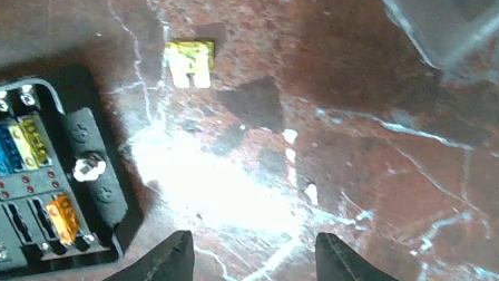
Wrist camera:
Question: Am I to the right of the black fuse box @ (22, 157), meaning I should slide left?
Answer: Yes.

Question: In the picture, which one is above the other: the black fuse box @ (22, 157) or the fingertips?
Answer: In the picture, the black fuse box @ (22, 157) is above the fingertips.

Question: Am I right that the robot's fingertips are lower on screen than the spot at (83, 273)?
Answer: No.

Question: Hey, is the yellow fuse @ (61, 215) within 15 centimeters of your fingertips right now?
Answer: Yes.

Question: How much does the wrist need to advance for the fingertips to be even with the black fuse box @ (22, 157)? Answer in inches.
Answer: In the gripper's forward direction, the gap from the tips to the black fuse box @ (22, 157) measures 1.5 inches.

